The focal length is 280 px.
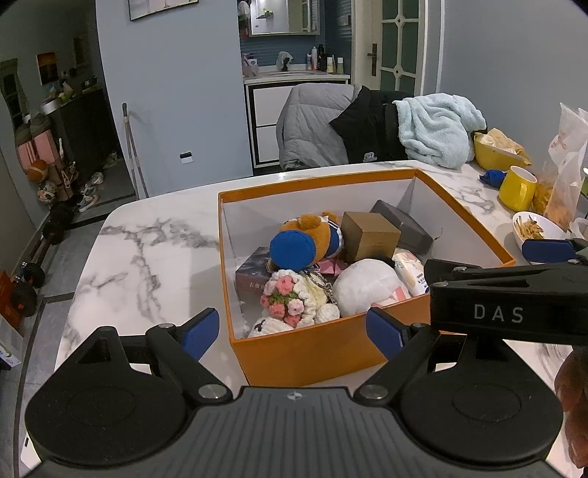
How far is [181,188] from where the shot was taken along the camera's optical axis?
1926 mm

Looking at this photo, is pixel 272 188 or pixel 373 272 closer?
pixel 373 272

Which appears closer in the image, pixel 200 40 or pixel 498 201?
pixel 498 201

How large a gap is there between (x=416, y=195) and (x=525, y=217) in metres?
0.294

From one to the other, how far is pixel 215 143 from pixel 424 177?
173.2 cm

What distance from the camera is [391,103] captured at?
0.695m

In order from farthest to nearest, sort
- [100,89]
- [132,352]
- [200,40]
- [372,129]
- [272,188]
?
[100,89] → [200,40] → [372,129] → [272,188] → [132,352]

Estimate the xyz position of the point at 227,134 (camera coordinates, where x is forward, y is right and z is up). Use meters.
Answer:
(1.784, -0.465, 0.784)

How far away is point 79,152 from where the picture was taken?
6.826 feet

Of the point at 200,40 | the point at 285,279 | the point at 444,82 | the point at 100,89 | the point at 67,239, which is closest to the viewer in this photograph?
the point at 285,279

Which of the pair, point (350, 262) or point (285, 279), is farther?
point (350, 262)

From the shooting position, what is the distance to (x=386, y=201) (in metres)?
0.405

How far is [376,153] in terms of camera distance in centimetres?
86.7

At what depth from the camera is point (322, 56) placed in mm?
1927

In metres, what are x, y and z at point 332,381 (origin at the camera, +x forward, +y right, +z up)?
(0.266, 0.041, -0.143)

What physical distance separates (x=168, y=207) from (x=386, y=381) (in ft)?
1.861

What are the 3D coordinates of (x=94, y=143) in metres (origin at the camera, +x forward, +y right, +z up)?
(2.373, -2.291, 1.182)

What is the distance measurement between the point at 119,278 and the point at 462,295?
1.502ft

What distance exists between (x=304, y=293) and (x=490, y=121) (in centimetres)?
105.0

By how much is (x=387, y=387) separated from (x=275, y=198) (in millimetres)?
317

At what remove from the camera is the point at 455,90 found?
35.93 inches

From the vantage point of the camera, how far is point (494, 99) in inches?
28.19

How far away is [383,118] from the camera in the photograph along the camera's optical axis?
0.713 m
